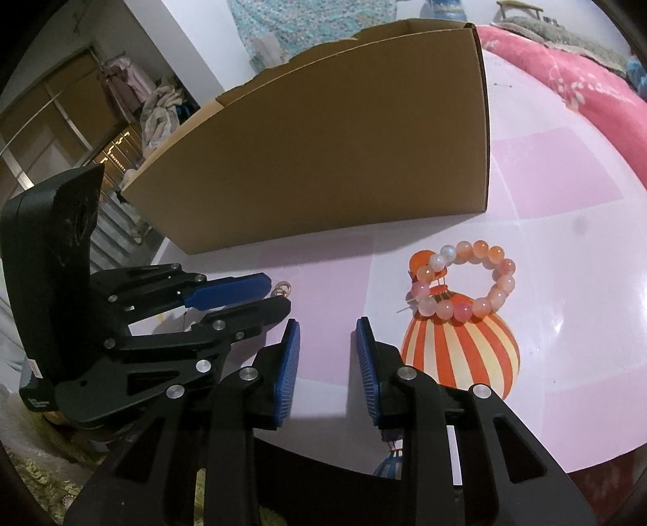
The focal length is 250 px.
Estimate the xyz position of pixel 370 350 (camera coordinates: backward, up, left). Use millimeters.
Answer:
(-88, -32, -15)

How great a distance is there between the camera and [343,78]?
7.9 cm

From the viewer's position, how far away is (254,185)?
142 millimetres

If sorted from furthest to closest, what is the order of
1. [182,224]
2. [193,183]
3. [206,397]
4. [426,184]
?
[182,224] → [193,183] → [426,184] → [206,397]

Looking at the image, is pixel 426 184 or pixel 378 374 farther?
pixel 426 184

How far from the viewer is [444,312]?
0.107 meters

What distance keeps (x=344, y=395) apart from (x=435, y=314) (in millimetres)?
59

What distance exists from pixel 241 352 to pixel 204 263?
0.382 feet

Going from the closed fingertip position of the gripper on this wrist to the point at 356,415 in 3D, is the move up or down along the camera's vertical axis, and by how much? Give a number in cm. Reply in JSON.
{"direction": "down", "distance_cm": 3.3}

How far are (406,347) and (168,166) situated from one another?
0.592ft

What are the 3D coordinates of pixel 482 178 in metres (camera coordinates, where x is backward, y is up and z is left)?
(-0.109, 0.046, -0.081)

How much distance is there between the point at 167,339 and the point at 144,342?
1.1cm

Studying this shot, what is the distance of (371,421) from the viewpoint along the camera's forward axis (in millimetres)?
96

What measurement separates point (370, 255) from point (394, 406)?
0.098 m

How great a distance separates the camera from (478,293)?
107mm

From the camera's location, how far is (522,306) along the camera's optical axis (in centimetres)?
9.2

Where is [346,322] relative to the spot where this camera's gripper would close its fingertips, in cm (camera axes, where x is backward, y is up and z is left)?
(-0.1, 0.6, -0.7)

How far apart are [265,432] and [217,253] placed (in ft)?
0.546

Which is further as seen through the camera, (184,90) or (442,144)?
(184,90)

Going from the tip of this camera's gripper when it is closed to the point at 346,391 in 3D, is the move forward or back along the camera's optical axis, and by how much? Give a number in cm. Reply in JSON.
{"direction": "back", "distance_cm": 2.0}

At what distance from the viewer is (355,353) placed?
0.390ft

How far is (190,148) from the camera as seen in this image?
11.7 centimetres

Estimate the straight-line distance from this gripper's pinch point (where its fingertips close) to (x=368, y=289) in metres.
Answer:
0.032

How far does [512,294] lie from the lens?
0.321ft

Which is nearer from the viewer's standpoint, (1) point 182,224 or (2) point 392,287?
(2) point 392,287

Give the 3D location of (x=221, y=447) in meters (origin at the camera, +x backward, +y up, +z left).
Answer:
(-0.043, -0.043, 0.026)

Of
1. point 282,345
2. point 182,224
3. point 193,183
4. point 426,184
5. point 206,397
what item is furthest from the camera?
point 182,224
